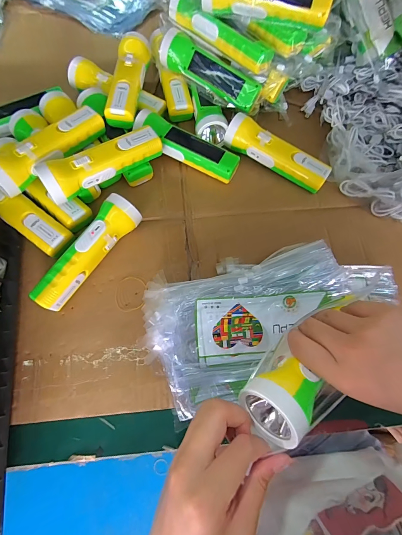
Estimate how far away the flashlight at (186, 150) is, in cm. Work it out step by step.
Opposite edges: (134, 119), (235, 172)
Physical size ≈ 17.7 cm
Apparent size = √((235 - 134)² + (172 - 119)²) = 114 px
Focal length ≈ 270 px
Distance from the camera = focal length × physical size / apparent size = 270 × 17.7 / 114 = 41.9 cm
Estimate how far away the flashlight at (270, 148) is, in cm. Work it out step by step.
Opposite edges: (228, 125), (323, 184)
Physical size ≈ 17.4 cm
Apparent size = √((323 - 228)² + (184 - 125)²) = 112 px
Distance from the camera = focal length × physical size / apparent size = 270 × 17.4 / 112 = 41.9 cm
